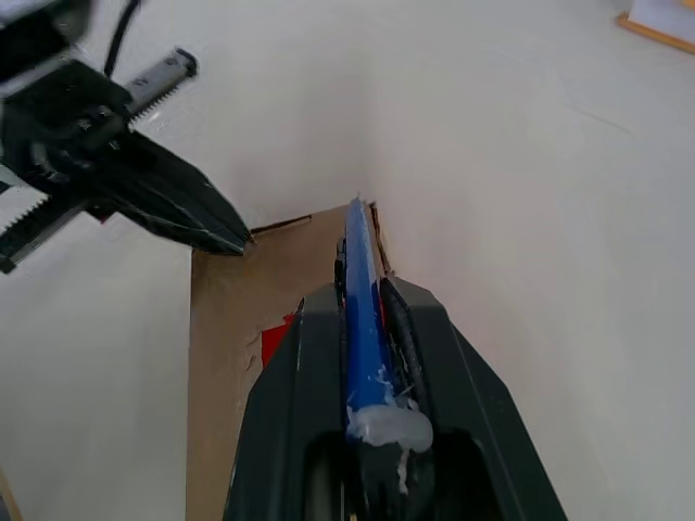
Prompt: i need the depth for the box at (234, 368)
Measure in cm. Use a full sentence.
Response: The estimated depth of the box at (234, 368) from the camera is 14.9 cm.

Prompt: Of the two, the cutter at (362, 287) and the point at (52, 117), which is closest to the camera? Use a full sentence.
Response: Comparing the cutter at (362, 287) with the point at (52, 117), the nearer to the camera is the cutter at (362, 287).

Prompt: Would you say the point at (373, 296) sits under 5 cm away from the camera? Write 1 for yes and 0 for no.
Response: 0

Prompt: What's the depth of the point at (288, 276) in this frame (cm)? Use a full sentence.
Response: From where the picture was taken, the point at (288, 276) is about 15.8 cm away.

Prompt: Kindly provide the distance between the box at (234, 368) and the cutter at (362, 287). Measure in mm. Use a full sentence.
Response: The vector from the box at (234, 368) to the cutter at (362, 287) has a length of 82 mm.

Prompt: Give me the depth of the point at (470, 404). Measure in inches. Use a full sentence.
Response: The distance from the camera to the point at (470, 404) is 2.4 in.

